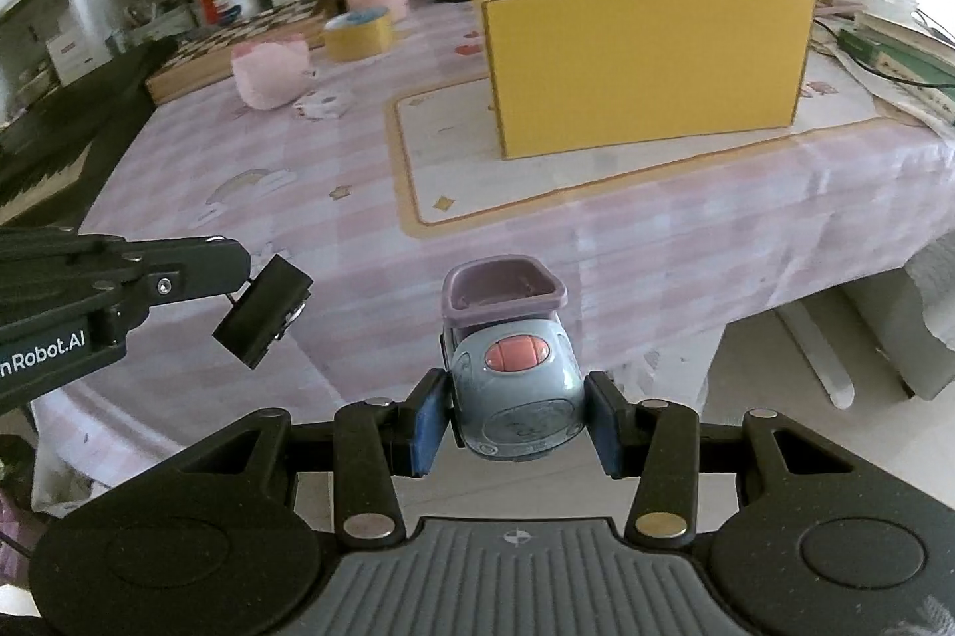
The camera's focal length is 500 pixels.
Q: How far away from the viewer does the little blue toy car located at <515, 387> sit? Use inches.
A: 4.6
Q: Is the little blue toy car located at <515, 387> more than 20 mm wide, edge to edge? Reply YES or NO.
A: YES
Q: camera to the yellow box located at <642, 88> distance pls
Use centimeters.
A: 31.2
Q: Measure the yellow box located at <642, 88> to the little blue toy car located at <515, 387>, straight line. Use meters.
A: 0.261
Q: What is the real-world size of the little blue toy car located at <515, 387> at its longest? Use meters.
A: 0.057
